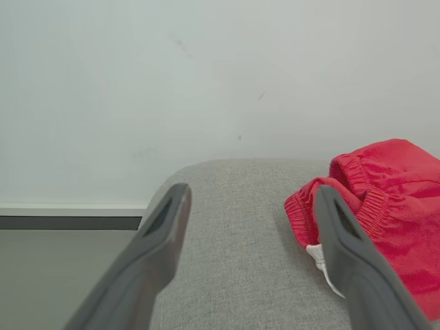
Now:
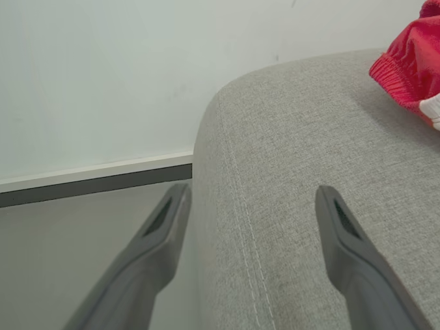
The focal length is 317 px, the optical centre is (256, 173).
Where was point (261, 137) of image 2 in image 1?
[192, 238]
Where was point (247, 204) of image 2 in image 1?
[163, 301]
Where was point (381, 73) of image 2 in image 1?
[290, 208]
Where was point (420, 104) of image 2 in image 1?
[307, 247]
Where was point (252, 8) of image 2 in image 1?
[224, 95]
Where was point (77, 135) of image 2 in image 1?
[39, 174]
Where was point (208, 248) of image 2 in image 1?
out of view
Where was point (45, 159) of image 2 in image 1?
[2, 190]
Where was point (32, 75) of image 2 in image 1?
[9, 115]
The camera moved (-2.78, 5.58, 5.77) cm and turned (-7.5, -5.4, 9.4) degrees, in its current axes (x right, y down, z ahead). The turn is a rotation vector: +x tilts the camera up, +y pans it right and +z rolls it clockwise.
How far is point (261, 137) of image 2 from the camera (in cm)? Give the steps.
In image 1: (192, 238)
Lens distortion: small
Corrected for the turn = (192, 238) rotated by (7.5, 5.4, -9.4) degrees = (231, 202)
Disparity in y = 202 - 137 = 65 px
Pixels from centre = 202 - 173 = 29 px
Depth = (focal length * move down - pixels from centre * move ahead) / disparity = (317 * 5.58 - 29 * 5.77) / 65 = (1768.86 - 167.33) / 65 = 1601.53 / 65 = 24.6 cm
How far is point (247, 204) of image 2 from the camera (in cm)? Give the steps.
In image 1: (163, 301)
Lens distortion: small
Corrected for the turn = (163, 301) rotated by (7.5, 5.4, -9.4) degrees = (215, 263)
Disparity in y = 263 - 204 = 59 px
Pixels from centre = 263 - 173 = 90 px
Depth = (focal length * move down - pixels from centre * move ahead) / disparity = (317 * 5.58 - 90 * 5.77) / 59 = (1768.86 - 519.3) / 59 = 1249.56 / 59 = 21.2 cm
